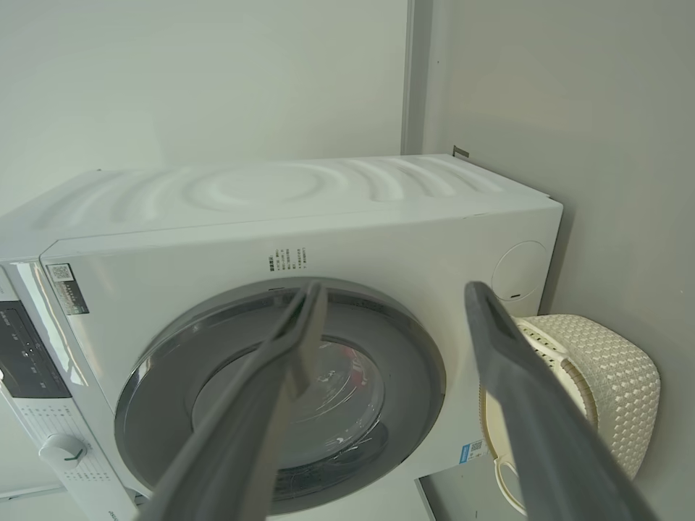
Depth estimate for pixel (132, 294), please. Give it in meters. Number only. 0.410
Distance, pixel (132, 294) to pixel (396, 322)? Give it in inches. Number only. 11.8
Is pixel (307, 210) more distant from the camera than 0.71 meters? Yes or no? No.
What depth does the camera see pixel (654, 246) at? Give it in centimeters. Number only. 37.9
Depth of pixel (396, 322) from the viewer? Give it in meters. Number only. 0.441
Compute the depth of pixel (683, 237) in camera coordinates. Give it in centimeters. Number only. 34.3
